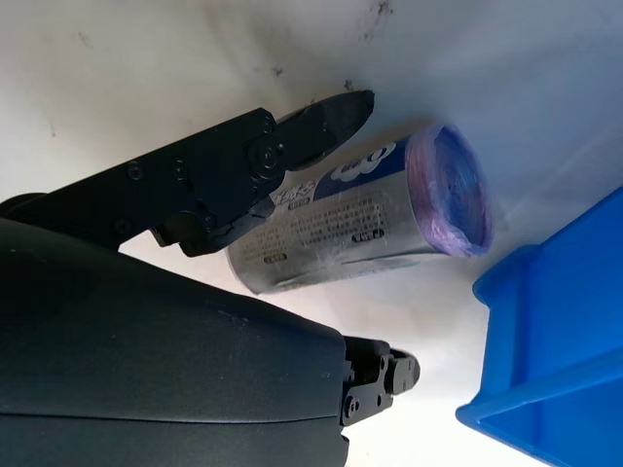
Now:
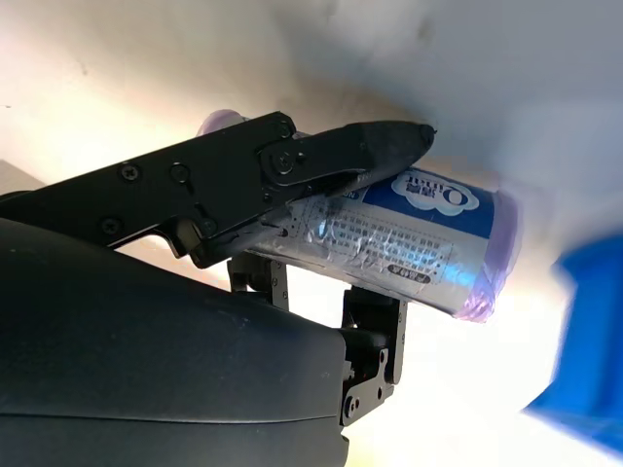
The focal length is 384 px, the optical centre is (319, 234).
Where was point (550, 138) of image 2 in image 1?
hidden
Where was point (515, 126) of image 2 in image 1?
hidden
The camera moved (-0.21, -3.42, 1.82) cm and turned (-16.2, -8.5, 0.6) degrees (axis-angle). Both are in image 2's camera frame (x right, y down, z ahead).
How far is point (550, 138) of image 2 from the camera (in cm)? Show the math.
Same point in image 1: hidden, so can't triangulate
Depth by eye ~ 12.9 cm
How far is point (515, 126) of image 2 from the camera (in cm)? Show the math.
Same point in image 1: hidden, so can't triangulate
Depth by eye ~ 13.0 cm
